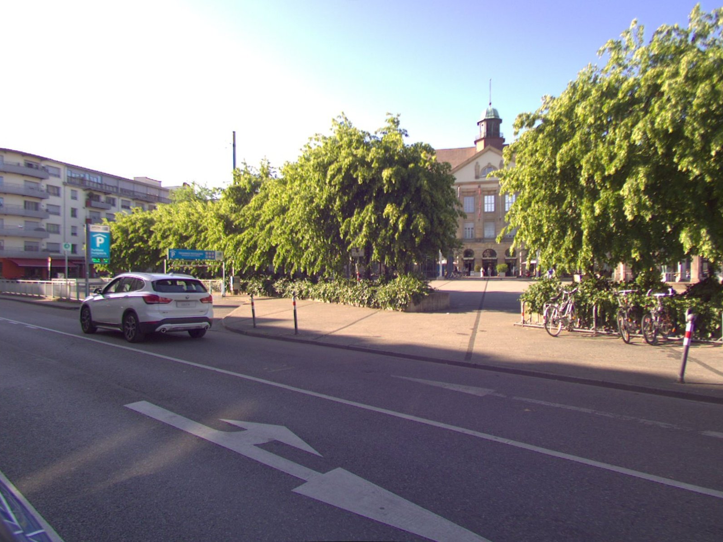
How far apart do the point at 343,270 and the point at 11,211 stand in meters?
63.5

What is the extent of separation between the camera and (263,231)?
25637mm

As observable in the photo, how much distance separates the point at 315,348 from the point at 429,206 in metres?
8.32

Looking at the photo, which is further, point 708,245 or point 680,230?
point 680,230

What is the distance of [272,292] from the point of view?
26263 mm

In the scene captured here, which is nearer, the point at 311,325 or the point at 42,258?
the point at 311,325

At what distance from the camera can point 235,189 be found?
98.9 feet

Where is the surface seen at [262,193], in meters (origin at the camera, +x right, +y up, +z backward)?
(-5.51, 4.24, -25.11)

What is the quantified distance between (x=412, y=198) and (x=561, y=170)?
21.0 ft

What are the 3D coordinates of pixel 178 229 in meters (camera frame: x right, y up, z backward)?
(-15.41, 3.40, -37.67)

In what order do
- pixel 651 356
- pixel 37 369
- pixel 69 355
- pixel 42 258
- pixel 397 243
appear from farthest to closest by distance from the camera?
pixel 42 258
pixel 397 243
pixel 69 355
pixel 651 356
pixel 37 369

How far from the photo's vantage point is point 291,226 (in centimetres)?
2283

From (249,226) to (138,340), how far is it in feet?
55.5

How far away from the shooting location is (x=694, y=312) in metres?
9.62

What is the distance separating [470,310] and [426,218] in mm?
4278

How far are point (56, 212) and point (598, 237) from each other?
77.9 metres

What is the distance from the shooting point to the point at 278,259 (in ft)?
77.5

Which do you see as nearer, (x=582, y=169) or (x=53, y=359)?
(x=53, y=359)

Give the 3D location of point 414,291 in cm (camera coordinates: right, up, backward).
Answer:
(198, -75, -1680)

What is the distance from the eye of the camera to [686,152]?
9416 millimetres

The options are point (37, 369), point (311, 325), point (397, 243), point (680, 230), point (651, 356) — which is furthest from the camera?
point (397, 243)

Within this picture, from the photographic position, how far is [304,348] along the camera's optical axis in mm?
10645

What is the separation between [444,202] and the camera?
59.9 ft
